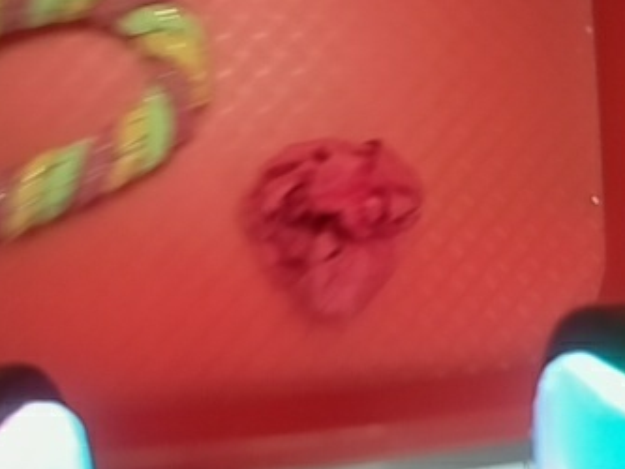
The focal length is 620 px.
Q1. Estimate the real-world distance between the spot at 487,27 and the spot at 368,107. In cm, please.
A1. 5.5

Q2. Can you tell if the spot at 70,55 is more than 30 cm away from the camera?
A2. No

Q3. In this picture, how far from the camera is the spot at 216,122 (cm)?
A3. 20.6

Q4. Compute the depth of the spot at 487,27 in camera coordinates. In cm, please.
A4. 22.1

Q5. How far does the spot at 393,280 sit from the spot at 216,122 (cm)?
A5. 8.2

